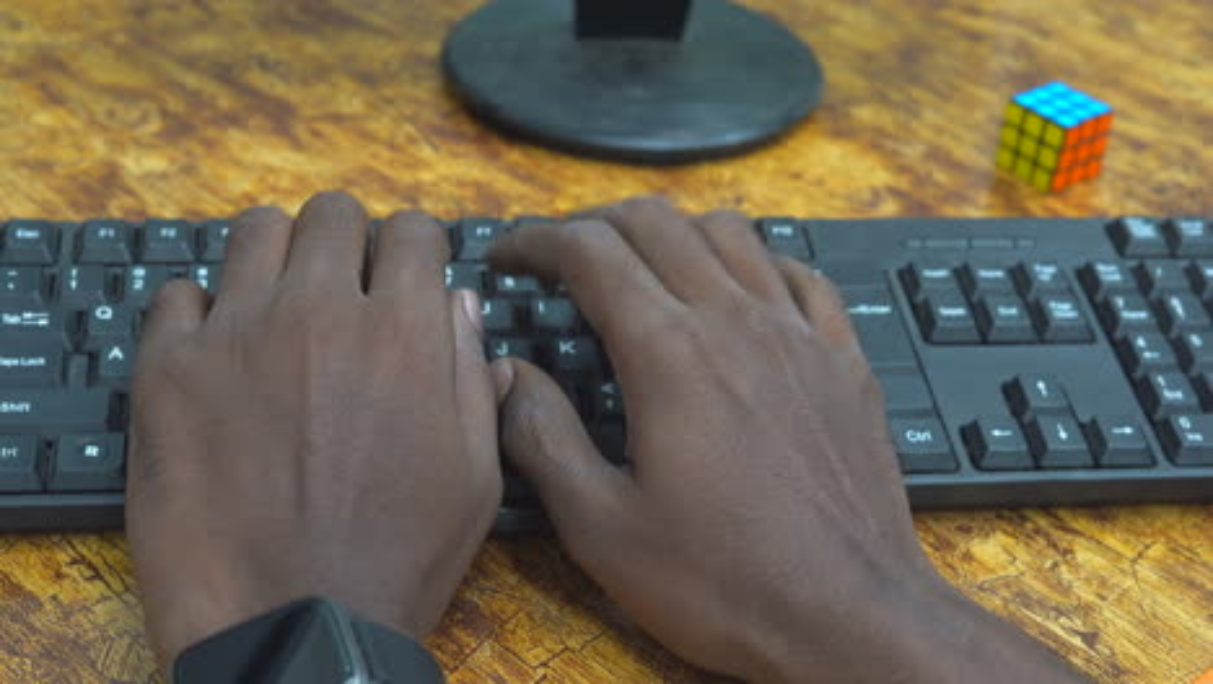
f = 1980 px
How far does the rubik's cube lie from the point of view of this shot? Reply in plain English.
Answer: The depth is 69.7 cm.
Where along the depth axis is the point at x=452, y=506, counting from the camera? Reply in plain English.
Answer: I'd estimate 51.1 cm.
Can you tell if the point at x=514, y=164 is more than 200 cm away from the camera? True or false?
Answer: False
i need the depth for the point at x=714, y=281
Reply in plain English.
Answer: Somewhere near 56.7 cm.
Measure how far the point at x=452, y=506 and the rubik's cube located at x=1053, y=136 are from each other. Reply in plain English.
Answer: Approximately 29.4 cm.
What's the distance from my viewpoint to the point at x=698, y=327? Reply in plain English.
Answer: I'd say 55.0 cm.
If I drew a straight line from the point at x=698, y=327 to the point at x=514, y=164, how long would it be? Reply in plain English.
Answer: Looks like 17.1 cm.
